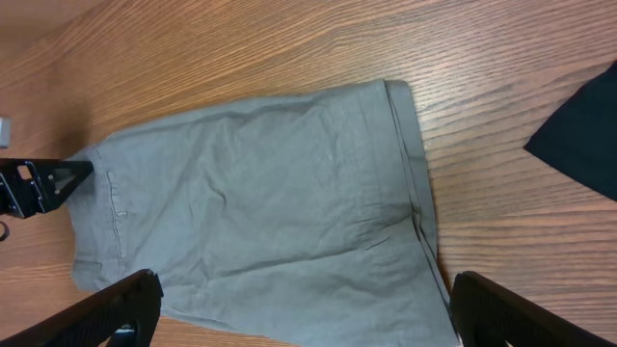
- the grey garment near x=249, y=196 offset from the gripper tips along pointing direction: 10.5 inches
